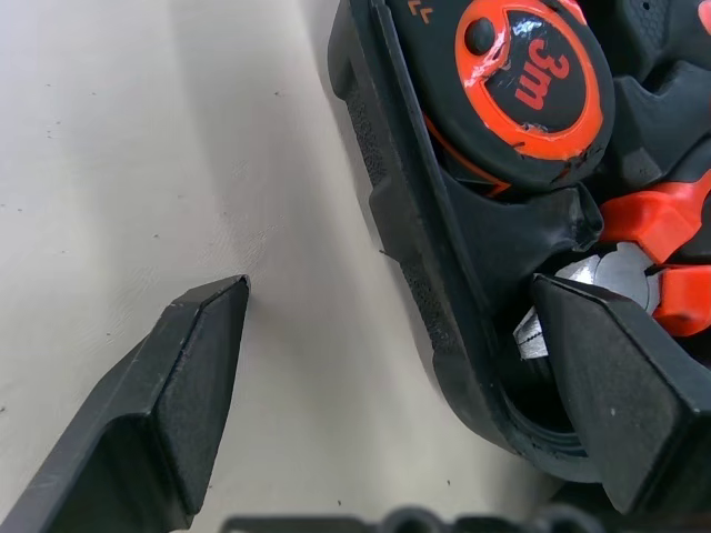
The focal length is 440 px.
> Could you estimate how far the spot at (344, 268) is from the camera? Give it in cm.
11.5 cm
> Between the spot at (440, 66) and the spot at (132, 189), what's the distance? Give it in cm.
7.5 cm
> Depth reading at the spot at (132, 189)? Give it in cm.
10.0 cm
> Of the spot at (632, 217) and the spot at (66, 154), which has the smaller depth?
the spot at (66, 154)
> 20 cm: is the spot at (234, 162) farther than that from the camera?
nope
> what is distance of the spot at (648, 126) to the camera
Give it in cm.
12.1 cm
> i need the depth for the spot at (440, 66)
Give it in cm.
9.7 cm
